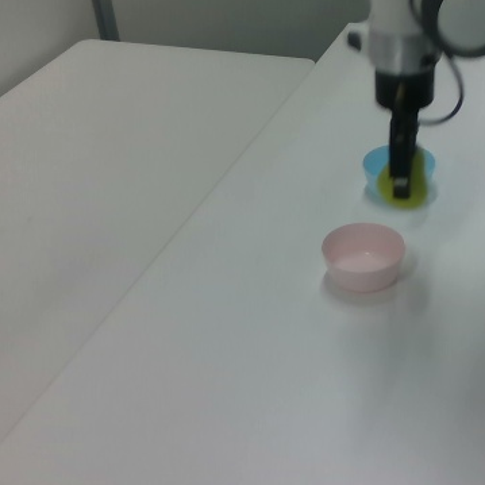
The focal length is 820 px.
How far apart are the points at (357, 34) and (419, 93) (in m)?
0.11
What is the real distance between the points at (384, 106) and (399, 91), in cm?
3.1
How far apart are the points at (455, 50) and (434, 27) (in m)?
0.03
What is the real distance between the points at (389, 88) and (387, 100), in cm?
1.7
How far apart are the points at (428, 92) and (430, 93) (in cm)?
0.4
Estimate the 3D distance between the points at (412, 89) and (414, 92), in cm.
0.4
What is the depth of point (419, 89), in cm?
99.3
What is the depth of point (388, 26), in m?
0.94
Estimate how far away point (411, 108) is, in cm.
100.6
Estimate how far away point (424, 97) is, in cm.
100.4
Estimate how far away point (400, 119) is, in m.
1.01
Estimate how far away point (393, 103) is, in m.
1.01
